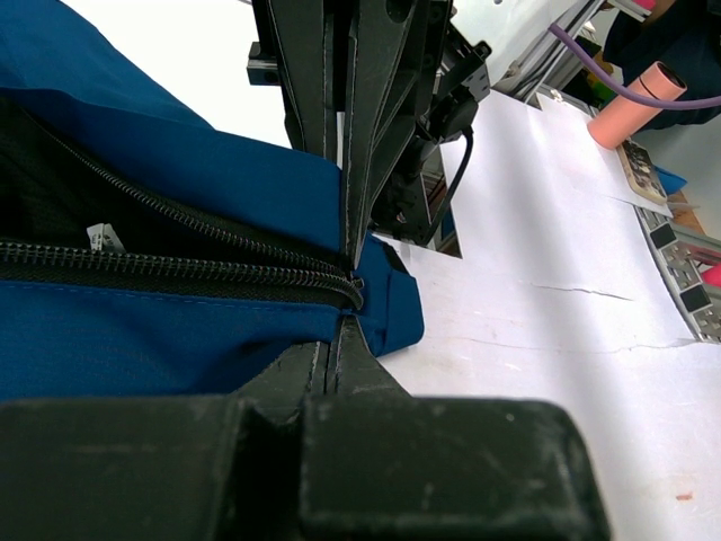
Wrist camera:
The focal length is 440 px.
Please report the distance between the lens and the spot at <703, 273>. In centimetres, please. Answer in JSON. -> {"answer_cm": 70.4}
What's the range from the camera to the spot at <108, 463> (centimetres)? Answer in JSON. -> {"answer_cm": 3.2}
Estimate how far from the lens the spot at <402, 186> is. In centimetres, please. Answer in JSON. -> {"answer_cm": 46.4}
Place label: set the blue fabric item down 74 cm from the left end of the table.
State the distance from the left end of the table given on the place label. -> The label gives a distance of 74 cm.
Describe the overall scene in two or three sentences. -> Black robotic grippers are at the end of an open zipper on a blue fabric item, which lies on a white, slightly marked surface. A pinkish cylinder, a cable and some metal framing are visible in the background towards the upper right.
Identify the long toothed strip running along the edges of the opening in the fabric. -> A zipper
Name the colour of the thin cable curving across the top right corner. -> Purple
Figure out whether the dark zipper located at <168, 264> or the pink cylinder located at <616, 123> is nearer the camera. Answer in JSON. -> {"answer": "dark zipper"}
